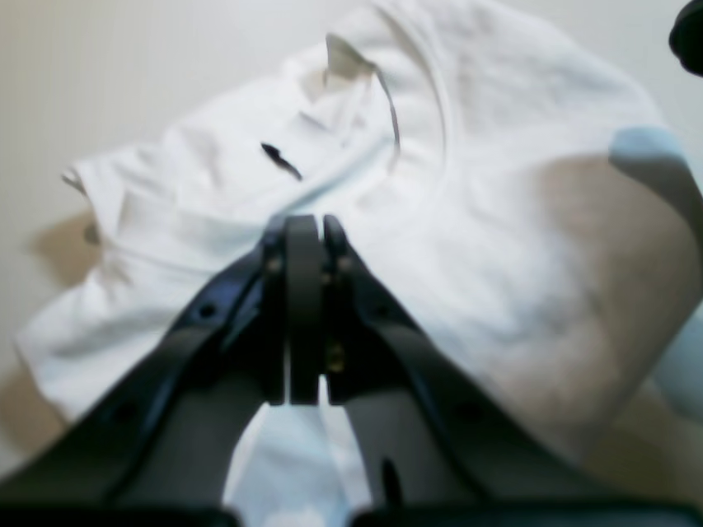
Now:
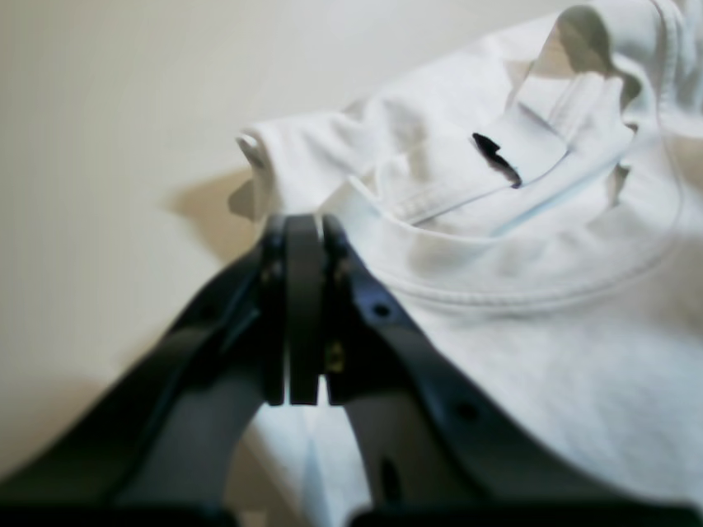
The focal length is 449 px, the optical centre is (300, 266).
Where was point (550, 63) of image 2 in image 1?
[333, 68]
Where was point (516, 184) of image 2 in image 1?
[299, 179]
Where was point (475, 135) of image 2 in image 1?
[262, 145]
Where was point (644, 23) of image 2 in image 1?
[397, 21]
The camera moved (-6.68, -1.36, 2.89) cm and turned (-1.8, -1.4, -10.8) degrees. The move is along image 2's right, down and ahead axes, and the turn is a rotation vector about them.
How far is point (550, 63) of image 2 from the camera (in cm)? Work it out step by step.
In image 1: (333, 68)
Lens distortion: small
With the camera's turn undone = (333, 68) rotated by (1.8, 1.4, 10.8) degrees = (383, 61)
Parallax in x = 383 - 550 = -167 px
Pixels from centre = 383 - 300 = 83 px
Depth = (focal length * move right - pixels from centre * move ahead) / parallax = (449 * (-6.68) - 83 * 2.89) / (-167) = (-2999.32 - 239.87) / (-167) = -3239.19 / (-167) = 19.4 cm
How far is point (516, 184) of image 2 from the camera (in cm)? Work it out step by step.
In image 1: (299, 179)
Lens distortion: small
With the camera's turn undone = (299, 179) rotated by (1.8, 1.4, 10.8) degrees = (328, 167)
Parallax in x = 328 - 516 = -188 px
Pixels from centre = 328 - 300 = 28 px
Depth = (focal length * move right - pixels from centre * move ahead) / parallax = (449 * (-6.68) - 28 * 2.89) / (-188) = (-2999.32 - 80.92) / (-188) = -3080.24 / (-188) = 16.4 cm
